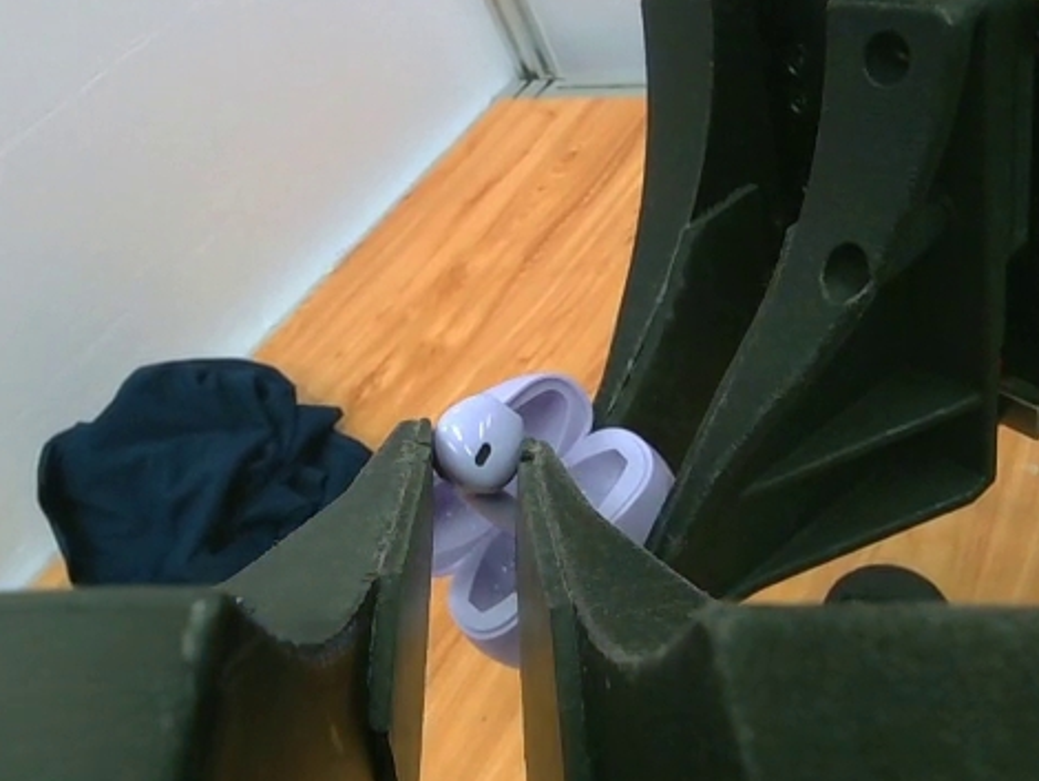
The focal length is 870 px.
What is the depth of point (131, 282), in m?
0.676
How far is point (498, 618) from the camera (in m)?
0.155
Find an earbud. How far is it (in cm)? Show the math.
Position in the image: (478, 439)
Edges: (454, 484), (503, 405)
Size in pixels = √((503 - 454)² + (484 - 405)²) = 93 px
Physical size ≈ 1.5 cm
Depth = focal length × physical size / size in pixels = 870 × 1.5 / 93 = 14.0 cm
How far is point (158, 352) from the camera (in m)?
0.706
